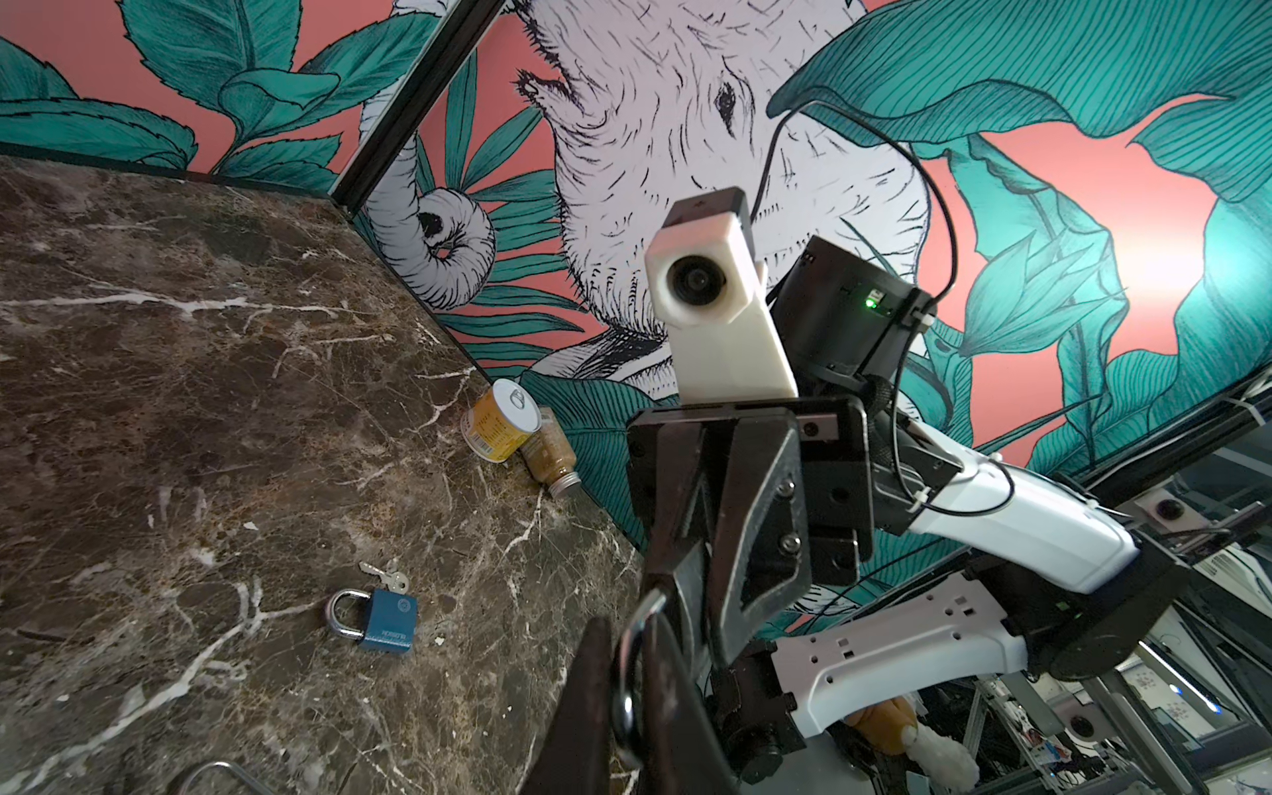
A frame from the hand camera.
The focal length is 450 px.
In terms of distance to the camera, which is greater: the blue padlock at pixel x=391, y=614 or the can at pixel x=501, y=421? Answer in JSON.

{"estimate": "can"}

